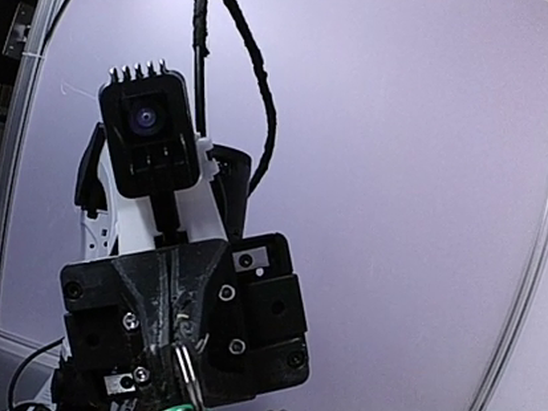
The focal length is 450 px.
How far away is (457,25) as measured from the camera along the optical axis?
739 millimetres

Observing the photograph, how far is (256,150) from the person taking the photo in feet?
2.39

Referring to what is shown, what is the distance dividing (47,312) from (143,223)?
26.39 inches

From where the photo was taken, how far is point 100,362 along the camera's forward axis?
0.571 ft

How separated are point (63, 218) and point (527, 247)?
89.1 centimetres

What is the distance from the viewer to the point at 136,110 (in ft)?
0.55

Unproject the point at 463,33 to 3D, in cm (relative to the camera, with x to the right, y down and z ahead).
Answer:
(35.8, -31.0, 74.3)

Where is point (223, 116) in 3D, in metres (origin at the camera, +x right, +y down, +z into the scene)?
(-0.081, -0.145, 0.713)

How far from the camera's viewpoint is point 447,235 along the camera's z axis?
0.80 metres

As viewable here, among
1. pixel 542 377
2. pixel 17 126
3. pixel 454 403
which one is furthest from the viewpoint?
pixel 454 403

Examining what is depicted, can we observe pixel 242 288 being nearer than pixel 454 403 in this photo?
Yes

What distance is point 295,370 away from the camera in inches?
7.06

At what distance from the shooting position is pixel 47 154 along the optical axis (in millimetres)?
688

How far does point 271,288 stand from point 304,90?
584 mm

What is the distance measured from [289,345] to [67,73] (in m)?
0.66

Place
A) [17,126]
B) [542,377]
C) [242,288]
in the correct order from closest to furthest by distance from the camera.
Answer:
[242,288], [17,126], [542,377]

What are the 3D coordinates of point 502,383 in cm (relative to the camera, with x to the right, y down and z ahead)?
(48.9, 37.4, 82.2)

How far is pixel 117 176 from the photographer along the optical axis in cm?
17.3

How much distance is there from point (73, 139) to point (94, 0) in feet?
0.79

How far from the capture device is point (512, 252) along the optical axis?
0.82 metres

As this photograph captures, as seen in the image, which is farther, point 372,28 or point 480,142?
point 480,142

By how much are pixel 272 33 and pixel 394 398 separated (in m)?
0.73

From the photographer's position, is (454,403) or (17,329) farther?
(454,403)
